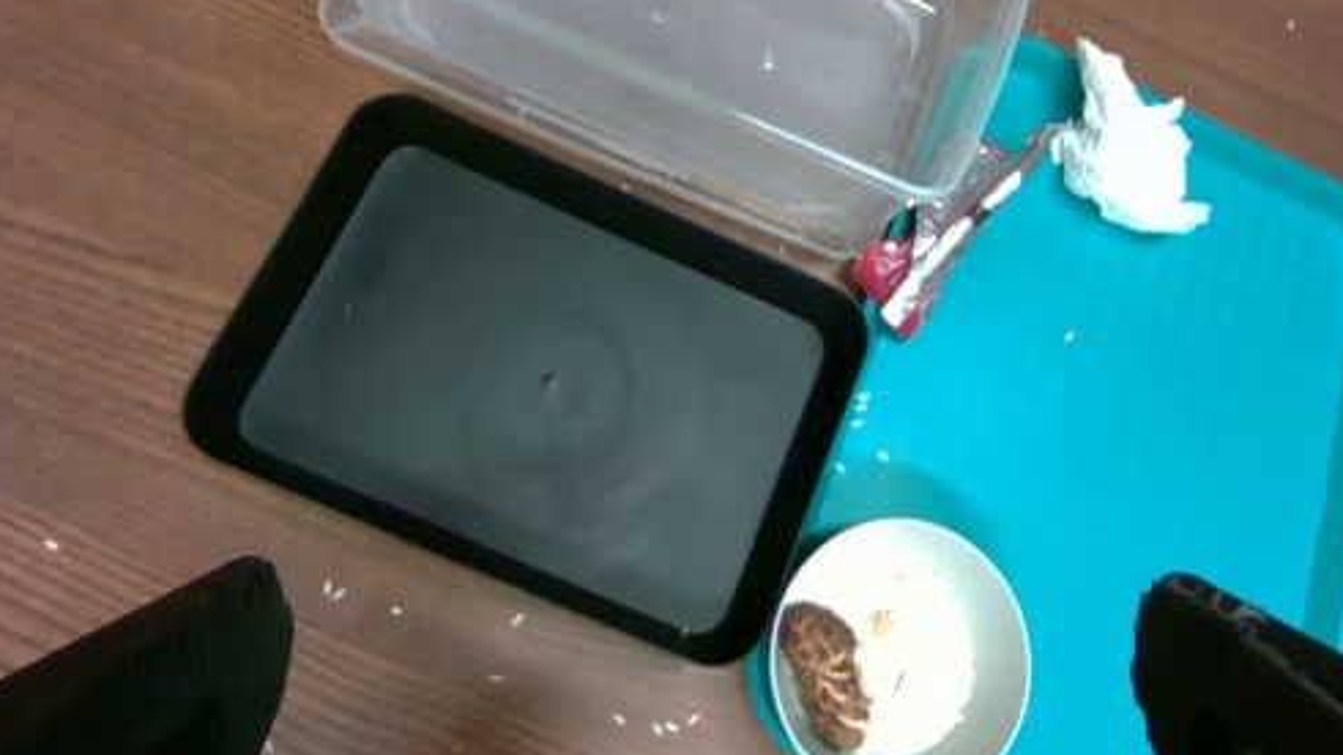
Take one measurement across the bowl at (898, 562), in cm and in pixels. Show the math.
Actual size ≈ 12.3 cm
Opposite edges: (769, 652), (1029, 652)
Size in the image = 1029 - 769 = 260 px
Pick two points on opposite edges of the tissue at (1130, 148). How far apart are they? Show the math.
Actual size ≈ 6.4 cm
Opposite edges: (1094, 201), (1161, 104)
Size in the image = √((1161 - 1094)² + (201 - 104)²) = 118 px
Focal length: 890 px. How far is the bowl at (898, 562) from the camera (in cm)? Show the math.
Depth = focal length × actual size / size in the image = 890 × 12.3 / 260 = 42.1 cm
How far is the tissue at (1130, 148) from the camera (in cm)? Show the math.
Depth = focal length × actual size / size in the image = 890 × 6.4 / 118 = 48.3 cm
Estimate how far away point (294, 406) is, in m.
0.409
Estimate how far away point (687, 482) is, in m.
0.433
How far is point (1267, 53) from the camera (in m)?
0.571
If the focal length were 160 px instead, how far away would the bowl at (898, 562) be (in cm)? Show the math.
Depth = focal length × actual size / size in the image = 160 × 12.3 / 260 = 7.6 cm
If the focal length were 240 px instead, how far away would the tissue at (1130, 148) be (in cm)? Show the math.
Depth = focal length × actual size / size in the image = 240 × 6.4 / 118 = 13.0 cm
